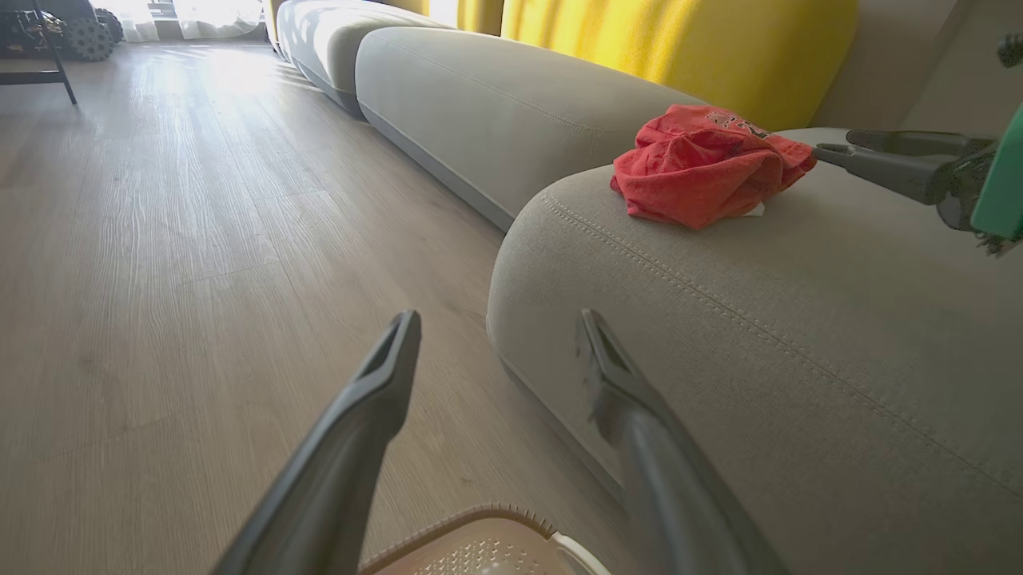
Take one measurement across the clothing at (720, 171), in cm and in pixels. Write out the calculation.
Real size ≈ 15.0 cm
Opposite edges: (627, 151), (789, 186)
Size in pixels = √((789 - 627)² + (186 - 151)²) = 166 px
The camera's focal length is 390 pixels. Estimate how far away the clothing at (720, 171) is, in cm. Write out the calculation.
Distance from the camera = focal length · real size / size in pixels = 390 · 15.0 / 166 = 35.2 cm
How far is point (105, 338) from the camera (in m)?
0.600
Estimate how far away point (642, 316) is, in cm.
34.4
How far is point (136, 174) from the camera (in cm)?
103.1
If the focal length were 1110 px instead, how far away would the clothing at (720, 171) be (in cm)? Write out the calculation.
Distance from the camera = focal length · real size / size in pixels = 1110 · 15.0 / 166 = 100.3 cm
